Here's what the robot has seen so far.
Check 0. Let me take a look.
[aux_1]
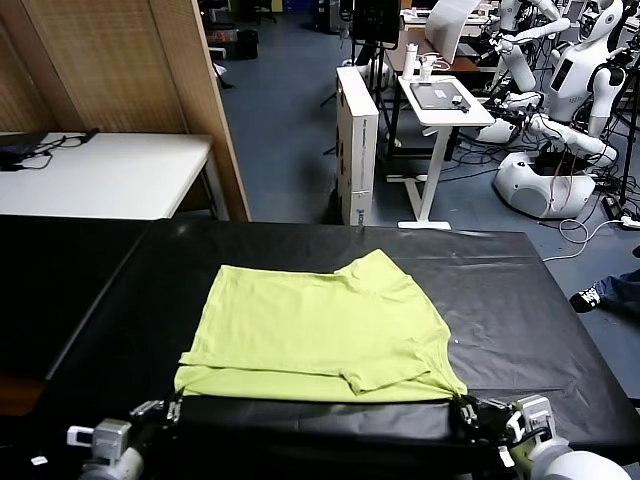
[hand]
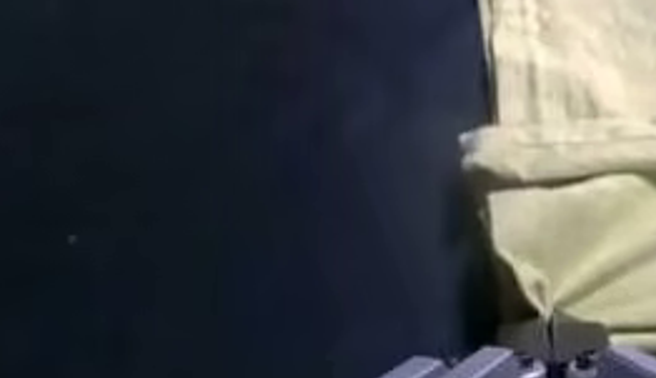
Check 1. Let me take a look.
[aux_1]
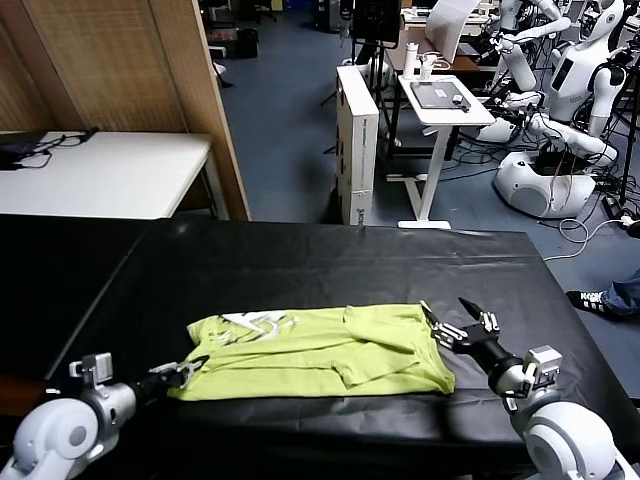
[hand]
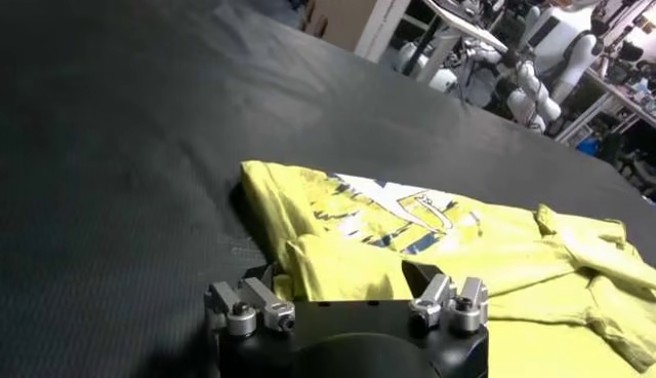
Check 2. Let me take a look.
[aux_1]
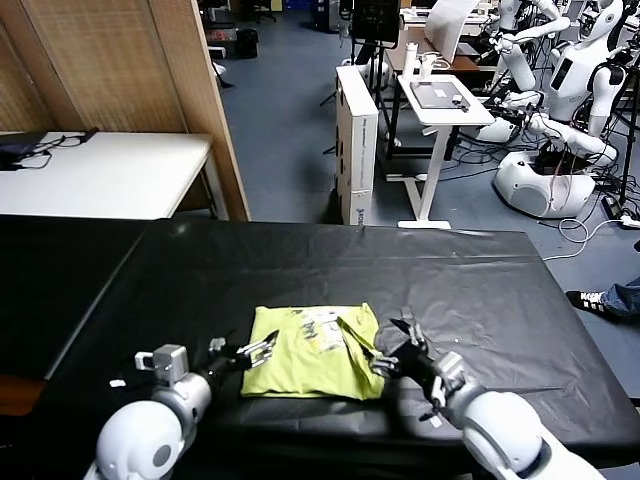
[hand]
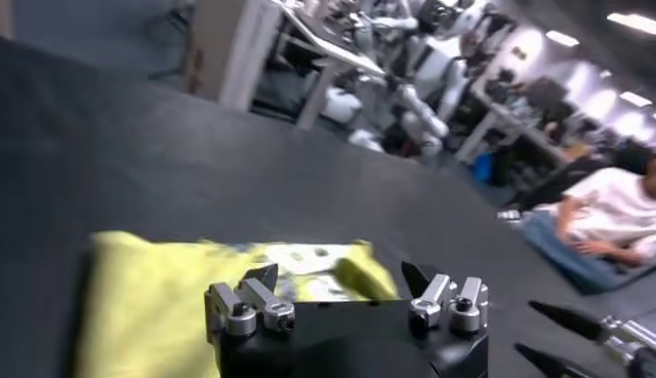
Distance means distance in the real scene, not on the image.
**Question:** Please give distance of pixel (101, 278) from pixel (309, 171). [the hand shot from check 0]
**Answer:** Approx. 0.077 metres

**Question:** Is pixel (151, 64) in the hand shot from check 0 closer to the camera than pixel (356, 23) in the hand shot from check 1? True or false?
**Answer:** True

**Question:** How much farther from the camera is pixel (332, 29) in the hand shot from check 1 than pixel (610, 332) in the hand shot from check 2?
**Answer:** 1.120 metres

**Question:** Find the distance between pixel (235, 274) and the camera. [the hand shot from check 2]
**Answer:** Approx. 0.312 metres

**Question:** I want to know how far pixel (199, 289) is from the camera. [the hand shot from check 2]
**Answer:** Approx. 0.285 metres

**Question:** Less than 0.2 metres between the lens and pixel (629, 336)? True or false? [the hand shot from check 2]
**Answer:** False

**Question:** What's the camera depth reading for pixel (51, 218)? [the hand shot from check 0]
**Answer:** Approx. 0.328 metres

